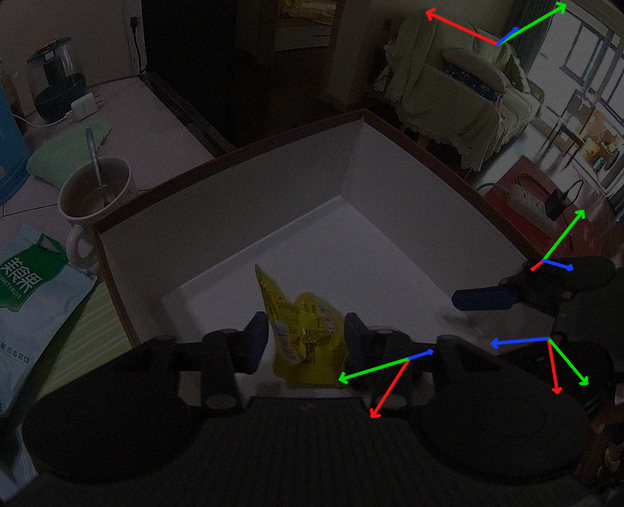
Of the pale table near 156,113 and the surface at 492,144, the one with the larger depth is the surface at 492,144.
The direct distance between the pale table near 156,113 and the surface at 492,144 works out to 1.601m.
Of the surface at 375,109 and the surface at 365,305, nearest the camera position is the surface at 365,305.
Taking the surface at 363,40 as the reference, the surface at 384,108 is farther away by 0.477m.
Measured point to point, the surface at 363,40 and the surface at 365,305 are 1.777m apart.
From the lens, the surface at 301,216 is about 0.308m away.
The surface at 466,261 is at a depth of 0.238m.
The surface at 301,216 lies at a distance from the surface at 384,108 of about 1.953m.
